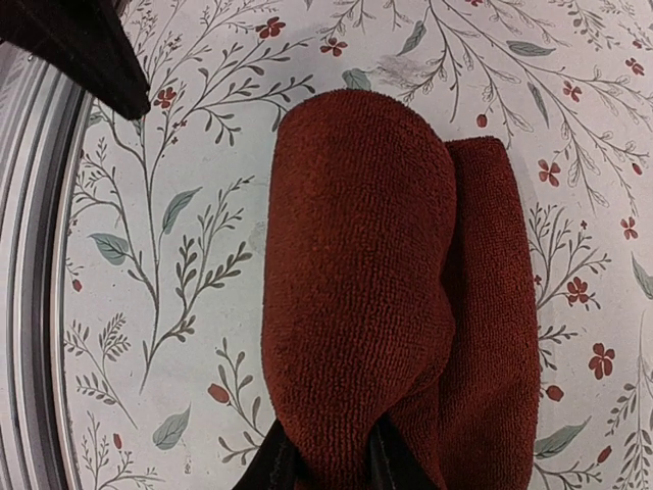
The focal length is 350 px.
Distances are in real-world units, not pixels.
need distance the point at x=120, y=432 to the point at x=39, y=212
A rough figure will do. roughly 160 millimetres
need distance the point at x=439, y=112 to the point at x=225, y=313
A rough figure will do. roughly 138 millimetres
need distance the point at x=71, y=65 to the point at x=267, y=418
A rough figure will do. roughly 145 millimetres
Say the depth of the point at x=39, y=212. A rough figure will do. roughly 185 millimetres
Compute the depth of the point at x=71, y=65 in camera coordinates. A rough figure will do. roughly 69 millimetres
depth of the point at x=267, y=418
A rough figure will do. roughly 132 millimetres
